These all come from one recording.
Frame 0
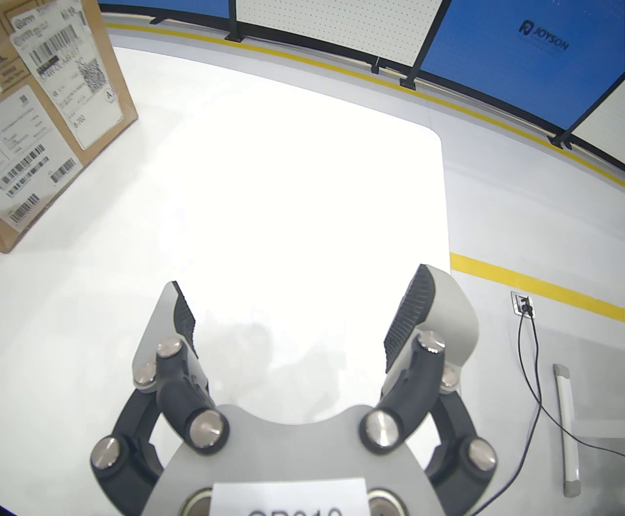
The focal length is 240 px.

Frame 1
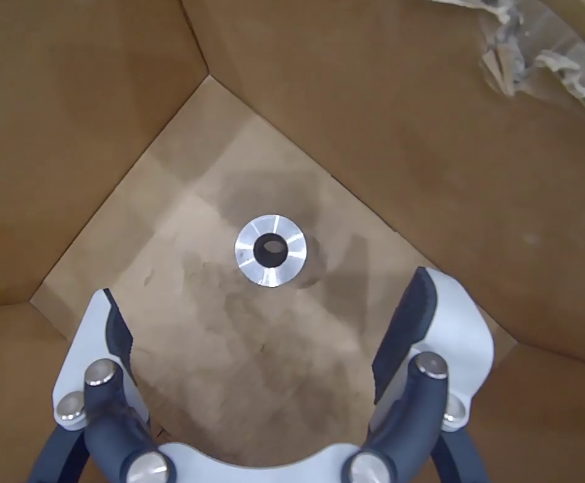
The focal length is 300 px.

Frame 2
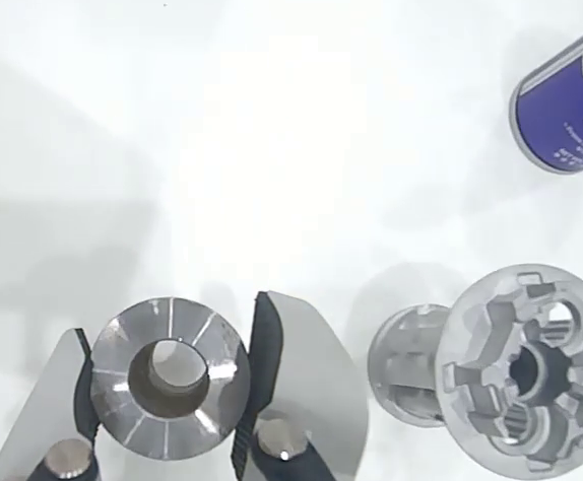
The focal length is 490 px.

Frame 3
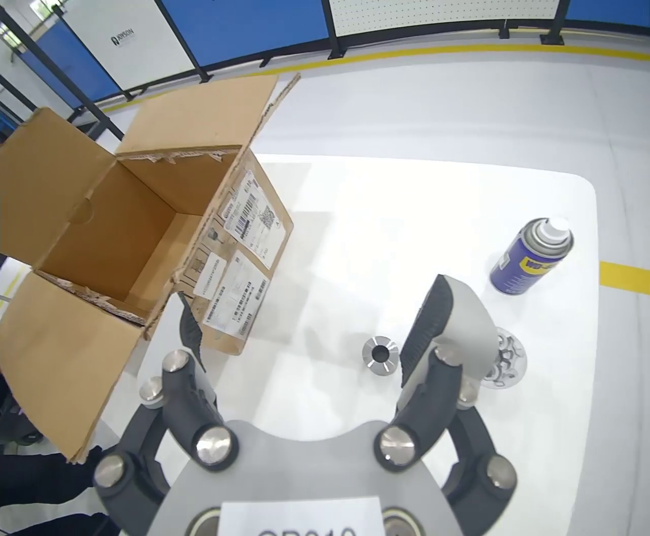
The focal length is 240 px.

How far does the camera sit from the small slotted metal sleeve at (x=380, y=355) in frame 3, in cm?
Roughly 28.4 cm from the viewpoint.
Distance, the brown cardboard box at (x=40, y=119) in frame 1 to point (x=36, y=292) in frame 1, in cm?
Around 14.2 cm, point to point.
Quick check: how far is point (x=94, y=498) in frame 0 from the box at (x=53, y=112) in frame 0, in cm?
roughly 33.3 cm
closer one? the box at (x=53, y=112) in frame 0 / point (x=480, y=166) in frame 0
The box at (x=53, y=112) in frame 0 is nearer the lens.
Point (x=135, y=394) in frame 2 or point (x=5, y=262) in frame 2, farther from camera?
Farther: point (x=5, y=262) in frame 2
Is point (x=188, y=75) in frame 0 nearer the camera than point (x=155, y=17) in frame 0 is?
Yes
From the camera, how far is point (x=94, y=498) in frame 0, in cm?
About 14.4 cm.
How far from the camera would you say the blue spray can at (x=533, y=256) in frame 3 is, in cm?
Somewhere near 21.3 cm.
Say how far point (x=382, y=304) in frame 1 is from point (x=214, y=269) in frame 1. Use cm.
I get 12.0 cm.
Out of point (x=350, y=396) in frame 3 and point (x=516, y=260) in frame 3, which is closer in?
It's point (x=516, y=260) in frame 3.
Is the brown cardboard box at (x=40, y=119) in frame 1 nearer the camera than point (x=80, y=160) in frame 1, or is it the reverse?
The nearer one is the brown cardboard box at (x=40, y=119) in frame 1.
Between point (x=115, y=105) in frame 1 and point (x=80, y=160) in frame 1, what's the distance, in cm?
Looks like 3.9 cm.
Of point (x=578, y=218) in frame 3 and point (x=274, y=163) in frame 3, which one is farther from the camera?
Point (x=274, y=163) in frame 3 lies farther out.
